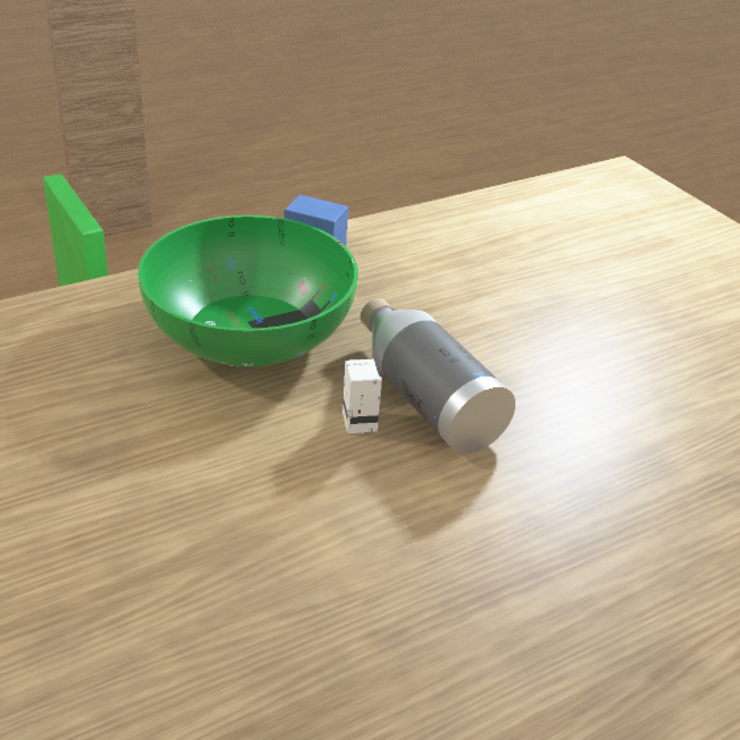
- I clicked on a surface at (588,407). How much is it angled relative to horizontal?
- Around 0 deg.
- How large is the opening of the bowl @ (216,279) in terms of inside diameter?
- Around 191 millimeters.
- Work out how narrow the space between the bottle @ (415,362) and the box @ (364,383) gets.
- Around 20 millimeters.
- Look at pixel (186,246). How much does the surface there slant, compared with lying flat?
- Around 77 deg.
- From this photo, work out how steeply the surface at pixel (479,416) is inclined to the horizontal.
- Around 90 deg.
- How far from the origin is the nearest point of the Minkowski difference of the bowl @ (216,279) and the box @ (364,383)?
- Around 45 millimeters.
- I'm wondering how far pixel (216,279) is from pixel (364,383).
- Around 248 millimeters.
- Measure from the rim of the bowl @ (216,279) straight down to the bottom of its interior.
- Around 67 millimeters.
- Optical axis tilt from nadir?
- Around 53 deg.
